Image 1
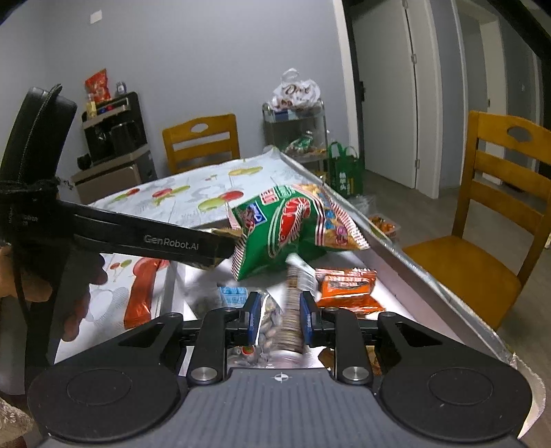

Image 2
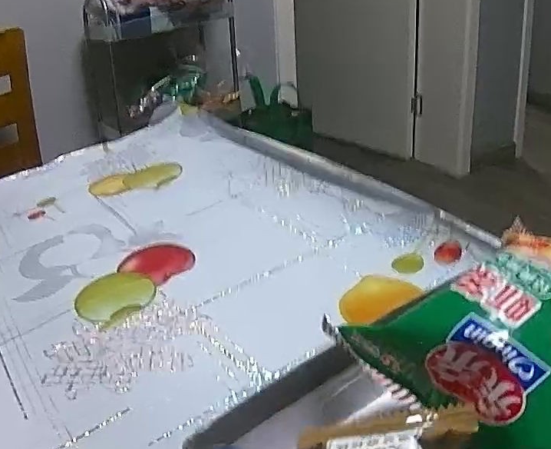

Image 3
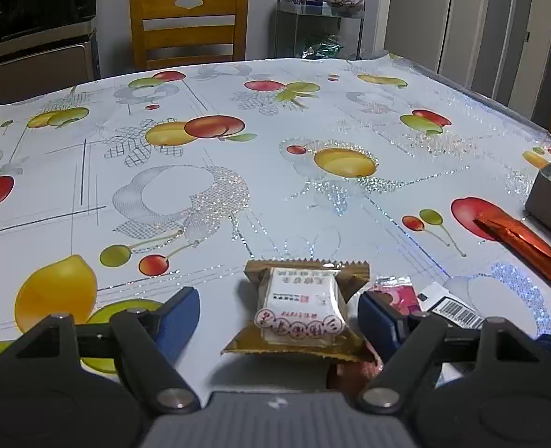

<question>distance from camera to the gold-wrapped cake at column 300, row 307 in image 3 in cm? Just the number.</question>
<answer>13.0</answer>
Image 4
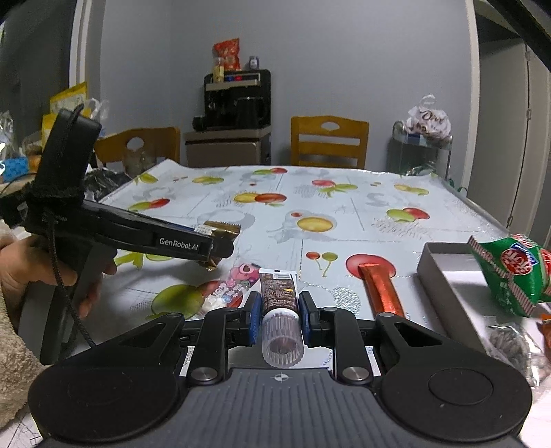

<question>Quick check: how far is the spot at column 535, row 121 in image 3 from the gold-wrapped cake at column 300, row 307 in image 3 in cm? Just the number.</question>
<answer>379.1</answer>
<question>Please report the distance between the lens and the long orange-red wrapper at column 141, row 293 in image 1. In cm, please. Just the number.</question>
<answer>24.7</answer>
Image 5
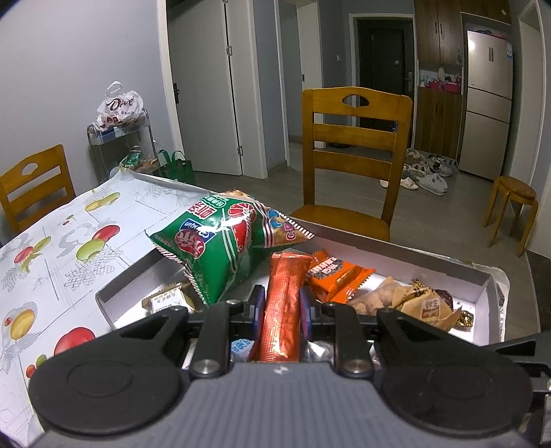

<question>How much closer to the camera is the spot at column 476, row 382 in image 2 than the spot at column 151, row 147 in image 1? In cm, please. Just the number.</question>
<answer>122.0</answer>
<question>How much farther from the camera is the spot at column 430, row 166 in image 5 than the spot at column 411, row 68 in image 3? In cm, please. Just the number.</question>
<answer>186.5</answer>
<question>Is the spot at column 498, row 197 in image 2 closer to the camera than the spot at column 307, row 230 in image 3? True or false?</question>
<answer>False.</answer>
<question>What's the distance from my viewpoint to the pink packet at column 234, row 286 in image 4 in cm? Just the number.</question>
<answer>25.4</answer>
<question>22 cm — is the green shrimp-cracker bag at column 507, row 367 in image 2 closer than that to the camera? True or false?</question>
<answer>True.</answer>
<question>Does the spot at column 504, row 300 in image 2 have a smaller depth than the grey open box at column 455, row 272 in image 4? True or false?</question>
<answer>True.</answer>
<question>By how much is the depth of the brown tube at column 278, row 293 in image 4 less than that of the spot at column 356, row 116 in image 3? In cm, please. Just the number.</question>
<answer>26.3</answer>
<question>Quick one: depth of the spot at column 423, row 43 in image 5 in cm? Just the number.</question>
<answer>229.2</answer>
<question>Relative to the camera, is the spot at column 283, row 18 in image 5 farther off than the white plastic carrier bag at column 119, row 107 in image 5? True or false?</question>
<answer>True.</answer>
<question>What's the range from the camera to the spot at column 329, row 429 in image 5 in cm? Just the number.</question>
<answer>4.0</answer>
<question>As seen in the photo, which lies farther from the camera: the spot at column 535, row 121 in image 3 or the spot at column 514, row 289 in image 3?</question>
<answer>spot at column 535, row 121 in image 3</answer>
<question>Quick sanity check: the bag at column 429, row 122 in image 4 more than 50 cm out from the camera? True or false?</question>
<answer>True.</answer>
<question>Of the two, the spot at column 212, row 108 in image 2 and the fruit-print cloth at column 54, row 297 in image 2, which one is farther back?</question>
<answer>spot at column 212, row 108 in image 2</answer>
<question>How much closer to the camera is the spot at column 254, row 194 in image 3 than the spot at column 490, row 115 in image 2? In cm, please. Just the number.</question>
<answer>219.7</answer>
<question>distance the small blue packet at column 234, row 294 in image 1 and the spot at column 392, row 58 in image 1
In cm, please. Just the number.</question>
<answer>268.3</answer>
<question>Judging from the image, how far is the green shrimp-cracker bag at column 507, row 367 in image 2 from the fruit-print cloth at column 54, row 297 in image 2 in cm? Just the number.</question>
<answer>29.7</answer>
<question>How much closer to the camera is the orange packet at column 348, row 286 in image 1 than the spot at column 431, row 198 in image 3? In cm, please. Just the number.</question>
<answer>7.1</answer>
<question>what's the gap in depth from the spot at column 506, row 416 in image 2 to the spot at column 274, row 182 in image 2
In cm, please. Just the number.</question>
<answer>30.3</answer>
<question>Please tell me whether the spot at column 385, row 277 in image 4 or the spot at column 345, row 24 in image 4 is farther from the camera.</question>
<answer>spot at column 345, row 24 in image 4</answer>
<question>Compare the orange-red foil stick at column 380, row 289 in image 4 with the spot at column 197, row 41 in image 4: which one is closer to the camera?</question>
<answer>orange-red foil stick at column 380, row 289 in image 4</answer>
